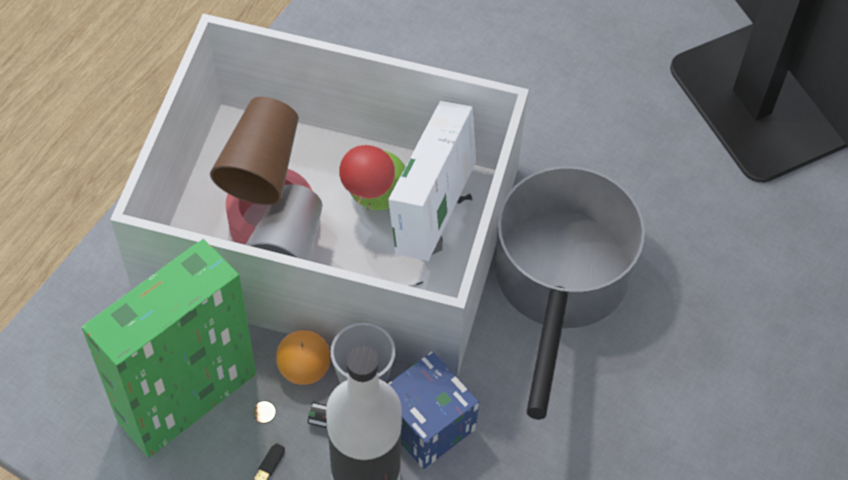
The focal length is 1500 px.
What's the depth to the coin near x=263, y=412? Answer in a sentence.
The range from the camera to the coin near x=263, y=412 is 1.71 metres.
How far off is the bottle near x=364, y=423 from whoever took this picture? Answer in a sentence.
Along the camera's viewing axis, the bottle near x=364, y=423 is 1.48 metres out.
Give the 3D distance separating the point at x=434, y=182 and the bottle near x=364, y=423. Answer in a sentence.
The vector from the point at x=434, y=182 to the bottle near x=364, y=423 has a length of 0.33 metres.
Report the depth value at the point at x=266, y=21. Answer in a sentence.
The distance between the camera and the point at x=266, y=21 comes out to 3.12 metres.
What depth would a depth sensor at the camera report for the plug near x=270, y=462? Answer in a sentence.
The camera is separated from the plug near x=270, y=462 by 1.67 metres.
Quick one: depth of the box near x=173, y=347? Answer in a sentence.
By my estimate, the box near x=173, y=347 is 1.54 metres from the camera.
